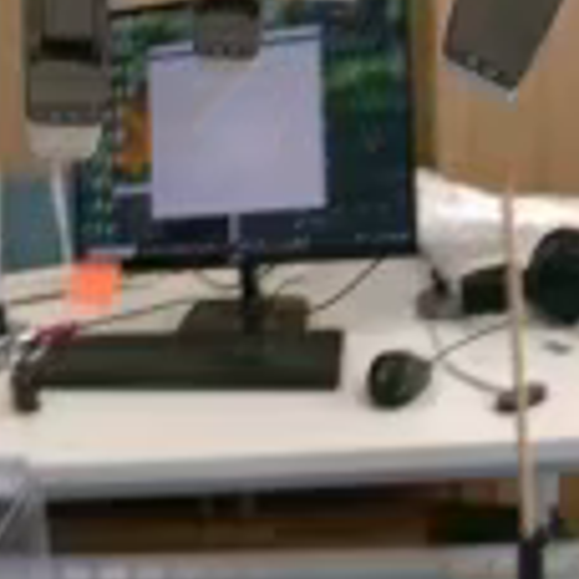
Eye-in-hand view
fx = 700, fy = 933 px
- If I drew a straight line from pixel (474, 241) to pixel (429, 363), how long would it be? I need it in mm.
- about 314 millimetres
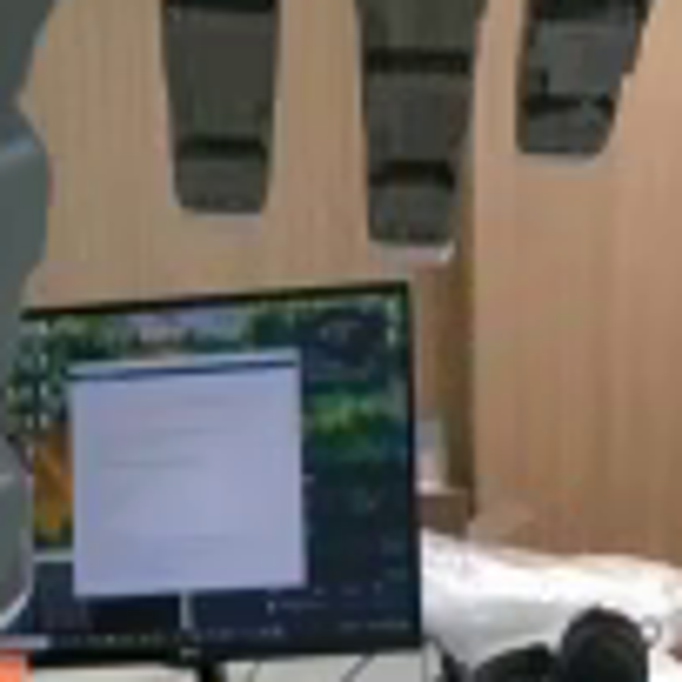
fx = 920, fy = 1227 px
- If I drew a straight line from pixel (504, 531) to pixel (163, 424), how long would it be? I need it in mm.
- about 1400 millimetres
